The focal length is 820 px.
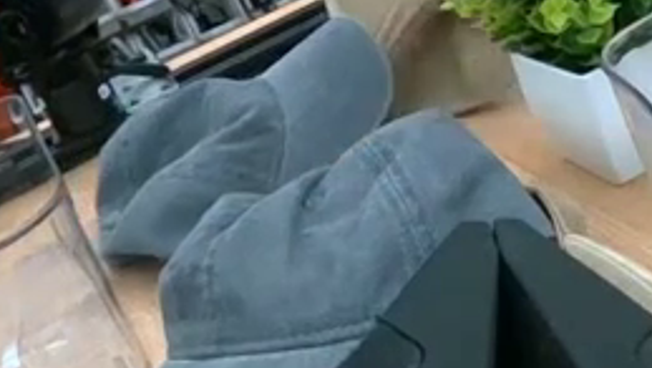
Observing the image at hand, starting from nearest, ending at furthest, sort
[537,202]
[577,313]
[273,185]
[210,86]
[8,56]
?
[577,313], [537,202], [273,185], [210,86], [8,56]

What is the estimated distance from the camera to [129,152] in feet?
1.888

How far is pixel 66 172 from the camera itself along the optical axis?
73.0 centimetres

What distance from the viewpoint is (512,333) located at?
85mm

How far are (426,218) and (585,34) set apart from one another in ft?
0.372

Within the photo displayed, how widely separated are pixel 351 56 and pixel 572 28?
0.175m

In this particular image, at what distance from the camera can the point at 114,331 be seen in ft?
1.527

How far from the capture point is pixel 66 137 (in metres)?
0.743

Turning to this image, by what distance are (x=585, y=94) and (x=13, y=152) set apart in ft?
1.845

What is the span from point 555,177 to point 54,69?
46.2 cm

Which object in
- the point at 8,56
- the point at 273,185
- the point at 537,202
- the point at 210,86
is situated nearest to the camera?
the point at 537,202

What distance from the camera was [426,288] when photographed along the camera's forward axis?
82mm

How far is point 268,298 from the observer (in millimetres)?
303

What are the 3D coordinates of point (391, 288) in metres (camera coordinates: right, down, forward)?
(0.024, 0.037, 0.297)

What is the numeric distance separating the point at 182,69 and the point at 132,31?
1764 millimetres

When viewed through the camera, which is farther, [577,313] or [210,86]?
[210,86]

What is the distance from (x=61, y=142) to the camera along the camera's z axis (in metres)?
0.744

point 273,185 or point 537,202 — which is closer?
point 537,202

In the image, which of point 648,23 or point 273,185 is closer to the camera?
point 648,23

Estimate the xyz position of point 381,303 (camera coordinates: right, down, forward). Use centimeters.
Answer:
(2.1, 4.2, 29.5)

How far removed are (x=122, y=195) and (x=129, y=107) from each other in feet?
0.678

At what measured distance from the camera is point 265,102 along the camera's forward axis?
1.666 ft

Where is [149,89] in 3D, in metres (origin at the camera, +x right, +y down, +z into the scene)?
(-0.161, -0.089, 0.767)
